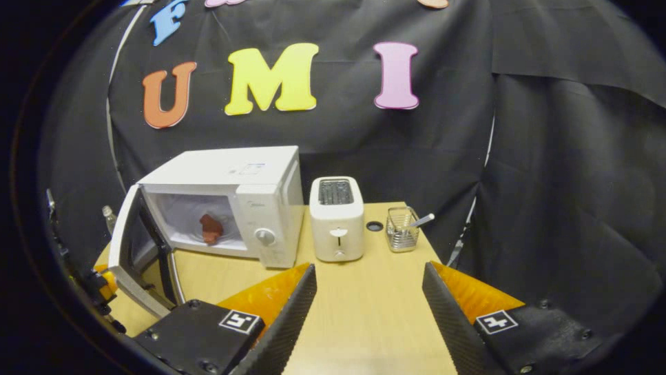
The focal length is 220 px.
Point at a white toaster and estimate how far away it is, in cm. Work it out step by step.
Position in the image: (336, 218)
Endpoints: (310, 220), (364, 218)
Size in the image = √((364 - 310)² + (220 - 218)²) = 54 px
Real size ≈ 12.1 cm
Distance = focal length · real size / size in the image = 220 · 12.1 / 54 = 49.3 cm
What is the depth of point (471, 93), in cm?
80.5
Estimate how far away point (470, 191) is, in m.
1.007
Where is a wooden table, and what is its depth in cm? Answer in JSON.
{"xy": [360, 321], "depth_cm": 36.1}
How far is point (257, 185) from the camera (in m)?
0.388
